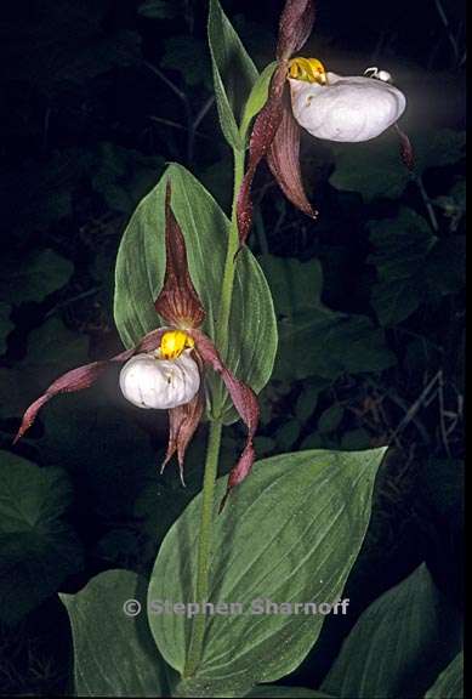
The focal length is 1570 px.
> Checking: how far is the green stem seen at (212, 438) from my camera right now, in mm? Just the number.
418
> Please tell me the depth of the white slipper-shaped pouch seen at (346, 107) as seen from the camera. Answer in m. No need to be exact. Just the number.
0.37
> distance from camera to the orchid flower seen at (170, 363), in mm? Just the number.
393
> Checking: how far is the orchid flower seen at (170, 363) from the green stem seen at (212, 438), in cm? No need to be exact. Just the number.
3
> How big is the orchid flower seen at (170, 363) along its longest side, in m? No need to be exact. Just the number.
0.08
